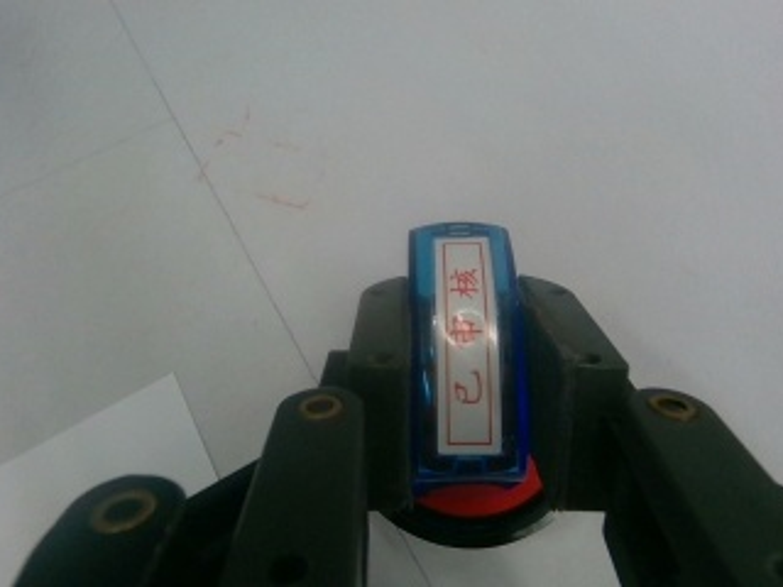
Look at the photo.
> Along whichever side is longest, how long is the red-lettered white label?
About 37 mm
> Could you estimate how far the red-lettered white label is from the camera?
About 92 mm
